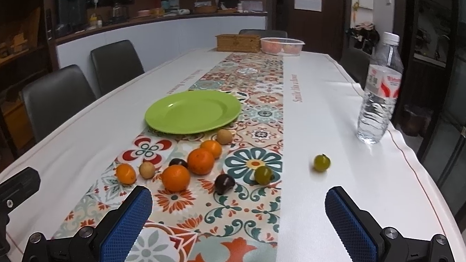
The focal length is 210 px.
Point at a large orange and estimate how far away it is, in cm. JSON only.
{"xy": [200, 161], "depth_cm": 29.6}
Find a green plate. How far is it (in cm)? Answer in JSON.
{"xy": [202, 110], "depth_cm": 49.2}
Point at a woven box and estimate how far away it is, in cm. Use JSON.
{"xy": [227, 42], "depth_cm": 118.7}
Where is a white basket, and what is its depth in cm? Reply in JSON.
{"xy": [270, 45], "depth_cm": 111.1}
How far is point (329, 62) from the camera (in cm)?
101.7
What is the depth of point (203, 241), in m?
0.211
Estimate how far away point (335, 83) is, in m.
0.705
